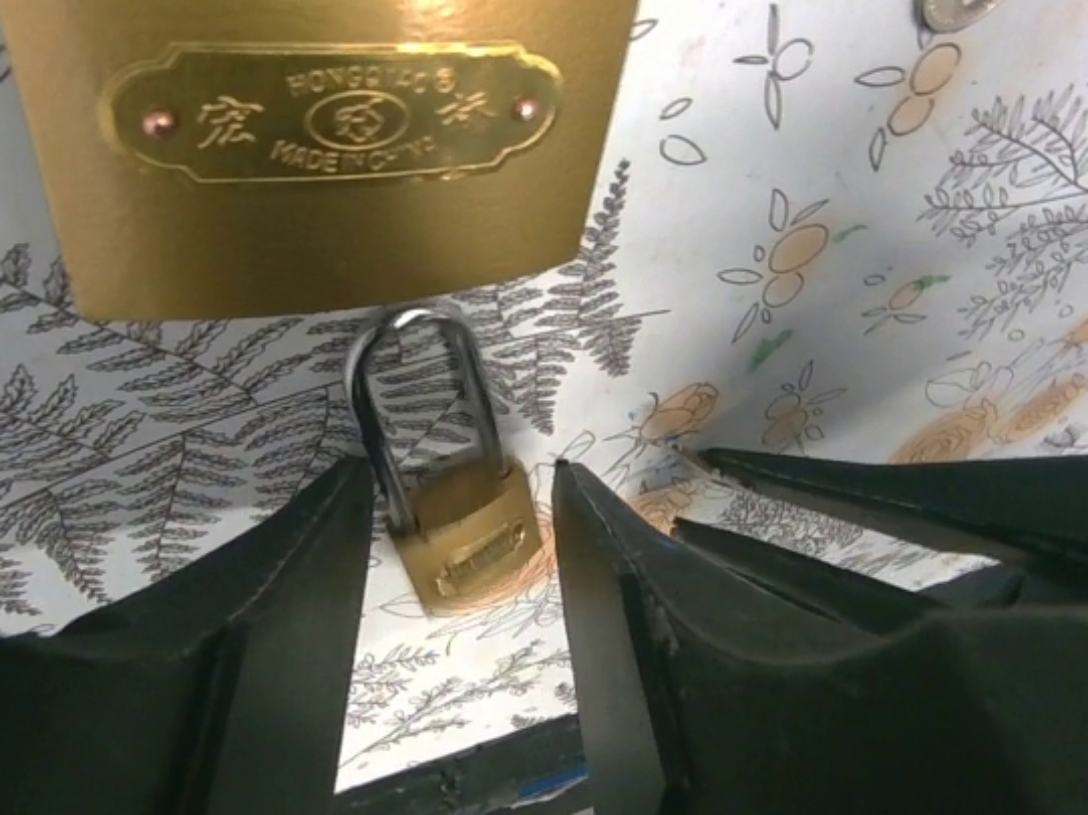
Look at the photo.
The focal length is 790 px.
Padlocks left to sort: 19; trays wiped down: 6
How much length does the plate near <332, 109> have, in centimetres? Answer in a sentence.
The object referred to as the plate near <332, 109> is roughly 5.0 cm long.
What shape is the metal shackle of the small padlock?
It is shaped like a U.
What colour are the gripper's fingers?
Black
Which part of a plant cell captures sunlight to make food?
The chloroplast captures sunlight to make food.
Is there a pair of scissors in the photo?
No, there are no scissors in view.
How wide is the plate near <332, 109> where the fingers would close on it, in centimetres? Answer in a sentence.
The width of the plate near <332, 109> is 1.4 cm.
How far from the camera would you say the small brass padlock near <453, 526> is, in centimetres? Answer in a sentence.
Relative to the camera, the small brass padlock near <453, 526> sits at a depth of 15.5 cm.
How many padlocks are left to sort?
19 padlocks
